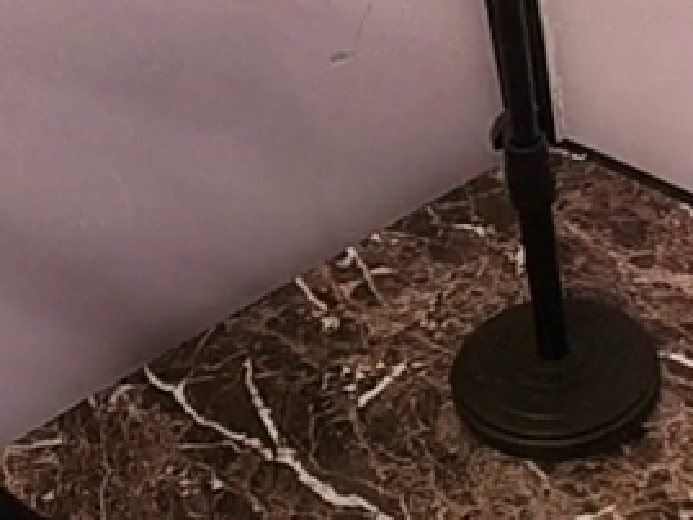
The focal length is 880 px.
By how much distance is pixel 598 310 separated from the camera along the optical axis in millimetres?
480

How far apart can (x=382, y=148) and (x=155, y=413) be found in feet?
0.89

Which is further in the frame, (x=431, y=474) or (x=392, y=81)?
(x=392, y=81)

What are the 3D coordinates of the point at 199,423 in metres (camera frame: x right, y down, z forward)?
(-0.086, 0.094, 0.502)

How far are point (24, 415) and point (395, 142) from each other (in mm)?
340

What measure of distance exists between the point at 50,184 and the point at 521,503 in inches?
13.51

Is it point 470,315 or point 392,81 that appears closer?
point 470,315

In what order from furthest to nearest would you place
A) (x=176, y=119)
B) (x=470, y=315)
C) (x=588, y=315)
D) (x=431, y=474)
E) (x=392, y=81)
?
(x=392, y=81) → (x=176, y=119) → (x=470, y=315) → (x=588, y=315) → (x=431, y=474)

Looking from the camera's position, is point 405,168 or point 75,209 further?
point 405,168

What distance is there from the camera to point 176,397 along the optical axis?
526 millimetres

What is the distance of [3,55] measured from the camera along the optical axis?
48.9 centimetres

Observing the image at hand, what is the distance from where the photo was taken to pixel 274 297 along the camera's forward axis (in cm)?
58.9

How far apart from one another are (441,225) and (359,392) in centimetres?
16.5

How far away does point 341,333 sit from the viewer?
1.771 ft

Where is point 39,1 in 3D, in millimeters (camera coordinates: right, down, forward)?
(-181, -155, 489)

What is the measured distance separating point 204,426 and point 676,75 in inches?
15.19

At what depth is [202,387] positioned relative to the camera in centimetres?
52.9

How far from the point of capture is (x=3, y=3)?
18.84 inches

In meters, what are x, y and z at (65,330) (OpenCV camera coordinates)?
(-0.191, 0.046, 0.579)

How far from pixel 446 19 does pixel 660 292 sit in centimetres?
27.5

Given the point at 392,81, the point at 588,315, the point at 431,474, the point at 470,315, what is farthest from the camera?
the point at 392,81

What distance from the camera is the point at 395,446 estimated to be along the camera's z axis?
0.45 metres

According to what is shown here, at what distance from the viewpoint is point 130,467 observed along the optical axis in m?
0.49
